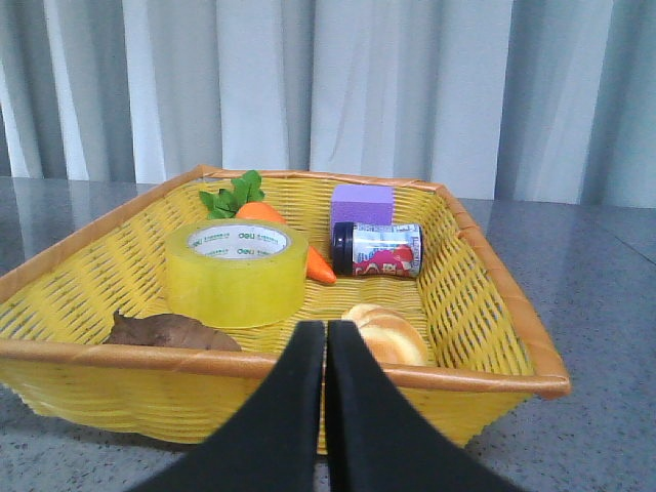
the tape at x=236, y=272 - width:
10 centimetres
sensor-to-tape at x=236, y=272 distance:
35 centimetres
